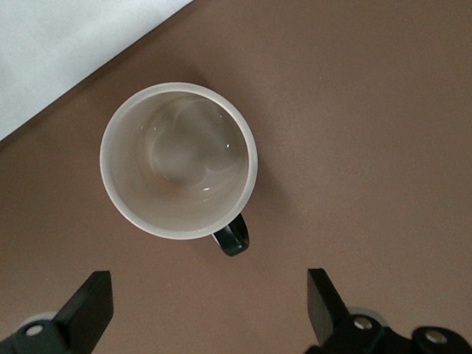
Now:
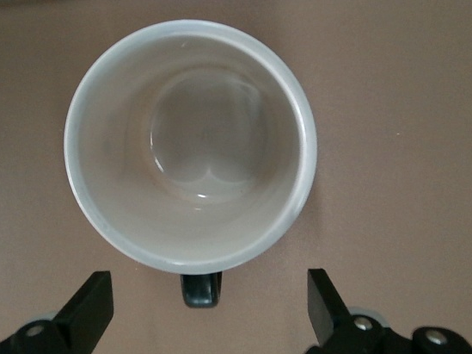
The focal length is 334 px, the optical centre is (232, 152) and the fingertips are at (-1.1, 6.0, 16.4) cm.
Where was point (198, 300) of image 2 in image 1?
[234, 248]
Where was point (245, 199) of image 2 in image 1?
[238, 175]
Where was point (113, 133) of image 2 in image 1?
[133, 175]
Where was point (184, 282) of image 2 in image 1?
[217, 239]
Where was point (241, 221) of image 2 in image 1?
[235, 188]
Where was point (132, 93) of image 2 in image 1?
[131, 144]
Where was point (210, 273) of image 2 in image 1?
[227, 225]
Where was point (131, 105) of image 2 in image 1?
[135, 152]
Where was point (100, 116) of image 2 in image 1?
[119, 169]
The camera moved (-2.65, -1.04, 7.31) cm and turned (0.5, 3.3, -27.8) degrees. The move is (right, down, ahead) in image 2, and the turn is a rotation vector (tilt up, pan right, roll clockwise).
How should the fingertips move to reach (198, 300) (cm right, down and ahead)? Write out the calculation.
Match in image 1: (234, 248)
Lens distortion: small
With the camera's turn undone = (234, 248) rotated by (-0.5, -3.3, 27.8) degrees = (169, 237)
Parallax in y = 237 - 300 = -63 px
Pixels from centre = 237 - 152 = 85 px
Depth = (focal length * move down - pixels from centre * move ahead) / parallax = (334 * (-1.04) - 85 * 7.31) / (-63) = (-347.36 - 621.35) / (-63) = -968.71 / (-63) = 15.4 cm
Right of the camera = (x - centre x) * depth / focal length = (198 - 232) * 15.4 / 334 = -1.6 cm
Down from the camera = (y - centre y) * depth / focal length = (300 - 152) * 15.4 / 334 = 6.8 cm
From the fingertips = (right, down, depth) - fingertips = (-1.6, 6.8, 15.4) - (-1.1, 6.0, 16.4) = (-0.5, 0.8, -1.0) cm
Would the fingertips close on that exact spot? yes
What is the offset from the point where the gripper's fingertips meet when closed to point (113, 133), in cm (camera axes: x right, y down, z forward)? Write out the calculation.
Match in image 1: (133, 175)
Lens distortion: small
With the camera's turn undone = (133, 175) rotated by (-0.5, -3.3, 27.8) degrees = (112, 124)
Parallax in y = 124 - 133 = -9 px, too small to triangulate
Depth by eye ~ 16.8 cm
Right of the camera = (x - centre x) * depth / focal length = (113 - 232) * 16.8 / 334 = -6.0 cm
Down from the camera = (y - centre y) * depth / focal length = (133 - 152) * 16.8 / 334 = -1.0 cm
From the fingertips = (right, down, depth) - fingertips = (-6.0, -1.0, 16.8) - (-1.1, 6.0, 16.4) = (-4.9, -7.0, 0.4) cm
Would the fingertips close on that exact spot? no
